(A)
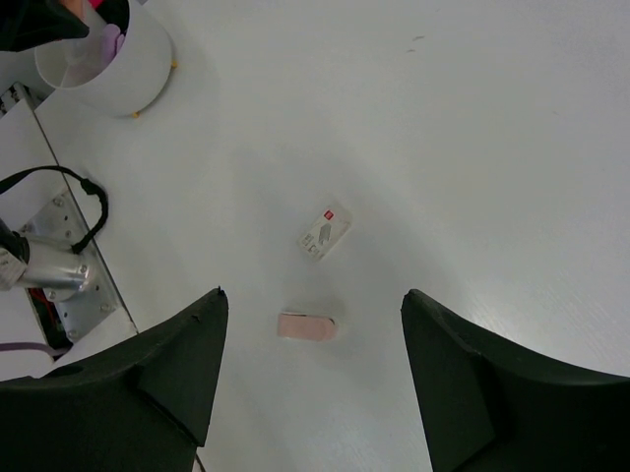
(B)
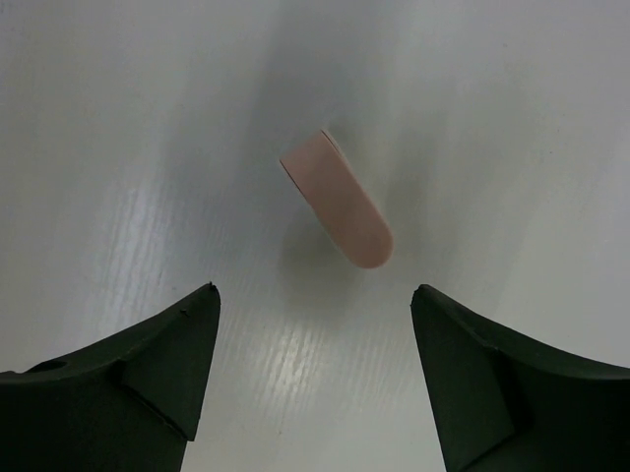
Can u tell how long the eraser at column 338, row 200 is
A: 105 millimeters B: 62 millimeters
B
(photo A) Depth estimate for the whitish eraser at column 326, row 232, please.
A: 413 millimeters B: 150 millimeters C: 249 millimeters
A
